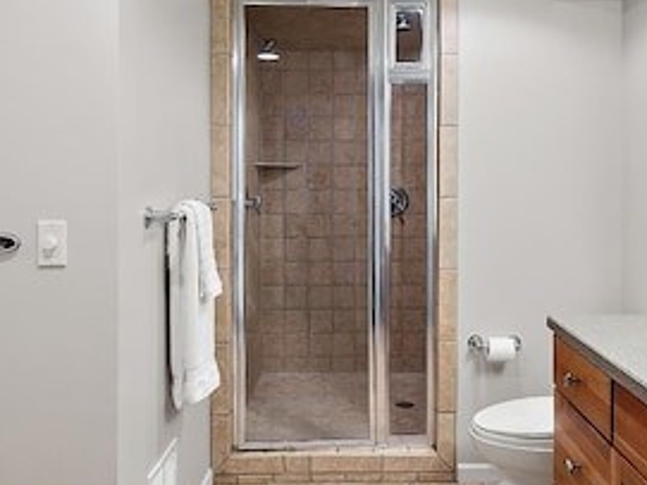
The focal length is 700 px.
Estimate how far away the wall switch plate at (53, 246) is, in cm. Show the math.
Opposite edges: (52, 219), (52, 268)
True span ≈ 13.1 cm
Span in pixels = 268 - 219 = 49 px
Depth = focal length * true span / span in pixels = 700 * 13.1 / 49 = 187.1 cm
